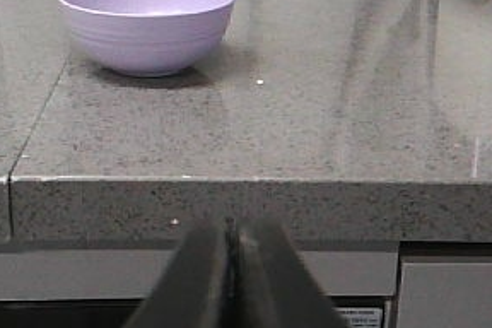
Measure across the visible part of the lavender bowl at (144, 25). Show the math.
Actual span ≈ 11.5 cm
Edge pixels: (67, 25), (226, 25)
Span in the image = 226 - 67 = 159 px
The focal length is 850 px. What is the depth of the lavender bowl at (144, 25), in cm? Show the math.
Distance = focal length · actual span / span in the image = 850 · 11.5 / 159 = 61.5 cm
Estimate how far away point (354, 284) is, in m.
0.525
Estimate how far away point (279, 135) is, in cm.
54.3
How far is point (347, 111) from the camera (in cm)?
58.6
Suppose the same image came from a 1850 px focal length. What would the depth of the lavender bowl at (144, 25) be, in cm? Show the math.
Distance = focal length · actual span / span in the image = 1850 · 11.5 / 159 = 133.8 cm
